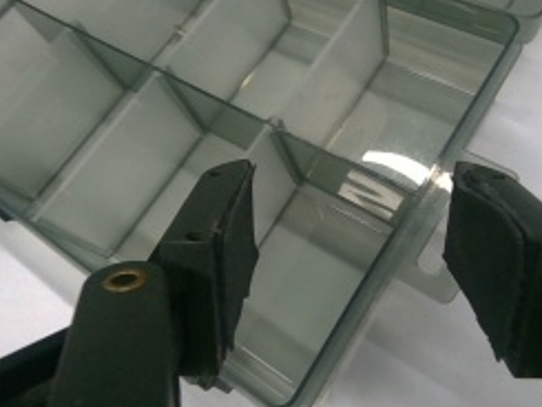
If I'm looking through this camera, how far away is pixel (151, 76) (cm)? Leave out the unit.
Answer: 17.6
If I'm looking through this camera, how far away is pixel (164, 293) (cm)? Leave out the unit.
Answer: 7.2
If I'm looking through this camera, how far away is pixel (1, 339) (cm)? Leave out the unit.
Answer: 18.9
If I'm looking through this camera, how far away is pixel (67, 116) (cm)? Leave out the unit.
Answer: 20.1
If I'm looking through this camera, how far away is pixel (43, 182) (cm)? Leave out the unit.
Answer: 20.7
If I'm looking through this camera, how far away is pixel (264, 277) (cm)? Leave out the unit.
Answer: 16.9
